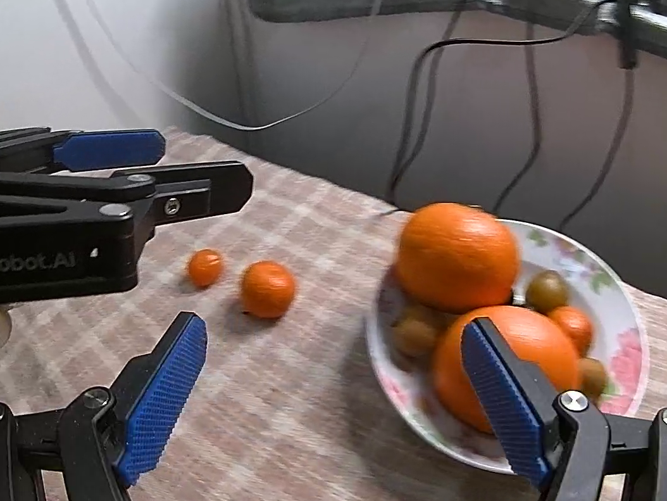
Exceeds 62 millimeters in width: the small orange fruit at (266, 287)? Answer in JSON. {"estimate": false}
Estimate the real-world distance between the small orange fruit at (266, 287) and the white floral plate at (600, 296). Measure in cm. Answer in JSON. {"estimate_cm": 22.1}
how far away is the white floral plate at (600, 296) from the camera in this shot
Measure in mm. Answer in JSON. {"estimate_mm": 212}
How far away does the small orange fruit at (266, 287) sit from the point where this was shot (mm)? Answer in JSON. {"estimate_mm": 233}
